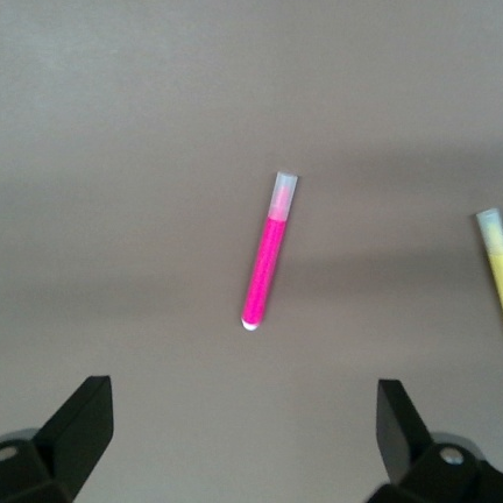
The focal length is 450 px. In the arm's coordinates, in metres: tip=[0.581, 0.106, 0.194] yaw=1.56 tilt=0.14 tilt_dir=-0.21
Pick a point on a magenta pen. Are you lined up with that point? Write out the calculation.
Magenta pen: pixel (274, 228)
Going straight down, the gripper lands at: (269, 239)
Gap right in the picture ≈ 0.005 m
Gap up in the picture ≈ 0.008 m
Picture right, in the arm's axes = (cos(yaw), sin(yaw)) = (cos(1.56), sin(1.56)) = (0.011, 1.000)
Picture up, in the arm's axes = (-sin(yaw), cos(yaw)) = (-1.000, 0.011)
Move = gap right × picture right + gap up × picture up = 0.005 × (0.011, 1.000) + 0.008 × (-1.000, 0.011) = (-0.008, 0.005) m
New position = tip + move = (0.581, 0.106) + (-0.008, 0.005) = (0.573, 0.111) m
Length of the move = √((-0.008)² + 0.005²) = 0.009 m
Lined up (within 0.02 m)? 0.009 < 0.02, so yes
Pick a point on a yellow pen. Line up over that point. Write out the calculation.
Yellow pen: pixel (489, 218)
Going straight down, the gripper lands at: (269, 239)
Gap right in the picture ≈ 0.172 m
Gap up in the picture ≈ 0.014 m
Picture right, in the arm's axes = (cos(yaw), sin(yaw)) = (cos(1.56), sin(1.56)) = (0.011, 1.000)
Picture up, in the arm's axes = (-sin(yaw), cos(yaw)) = (-1.000, 0.011)
Move = gap right × picture right + gap up × picture up = 0.172 × (0.011, 1.000) + 0.014 × (-1.000, 0.011) = (-0.012, 0.172) m
New position = tip + move = (0.581, 0.106) + (-0.012, 0.172) = (0.569, 0.278) m
Length of the move = √((-0.012)² + 0.172²) = 0.172 m
Already lined up (within 0.02 m)? 0.172 ≥ 0.02, so no
